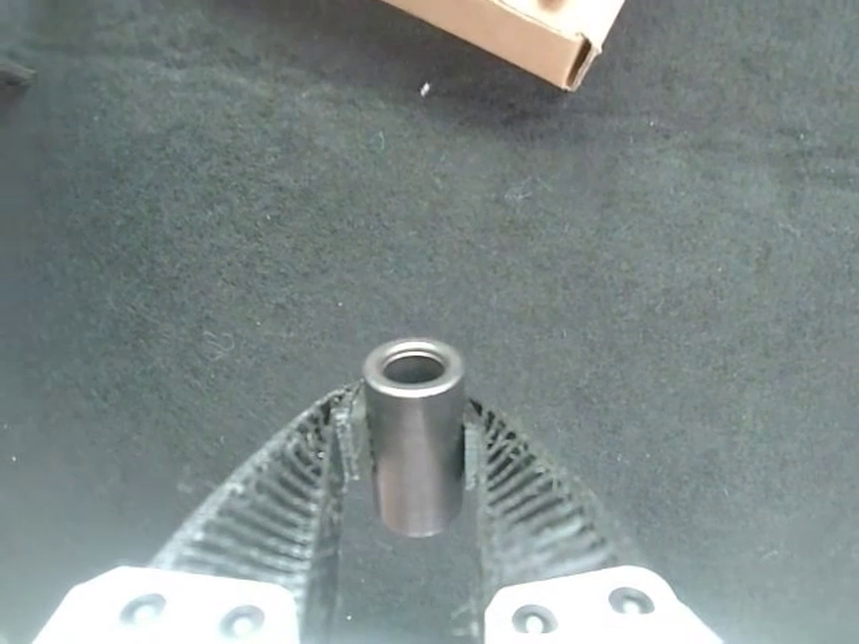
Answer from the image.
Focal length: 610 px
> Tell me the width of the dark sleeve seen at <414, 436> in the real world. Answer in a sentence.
The true width of the dark sleeve seen at <414, 436> is 19 millimetres.
